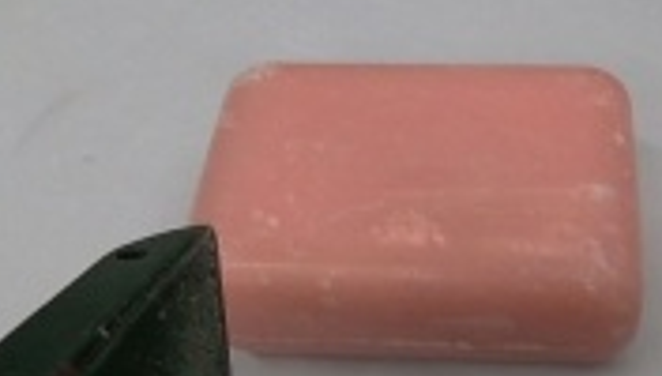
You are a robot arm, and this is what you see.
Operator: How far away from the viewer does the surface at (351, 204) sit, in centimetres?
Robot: 13.8 cm
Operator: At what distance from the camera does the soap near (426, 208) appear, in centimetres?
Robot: 13.5 cm
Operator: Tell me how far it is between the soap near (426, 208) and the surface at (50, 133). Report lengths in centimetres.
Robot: 10.5 cm
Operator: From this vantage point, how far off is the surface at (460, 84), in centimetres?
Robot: 14.9 cm
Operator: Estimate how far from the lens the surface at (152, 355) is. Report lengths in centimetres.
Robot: 8.1 cm
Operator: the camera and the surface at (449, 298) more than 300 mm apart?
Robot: no
